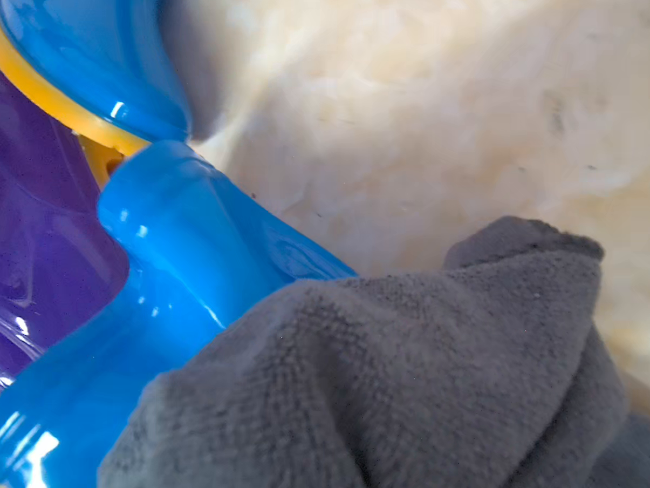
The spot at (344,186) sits 187 mm from the camera.
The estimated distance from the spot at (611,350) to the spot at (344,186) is 134 mm.
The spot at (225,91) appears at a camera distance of 232 mm.
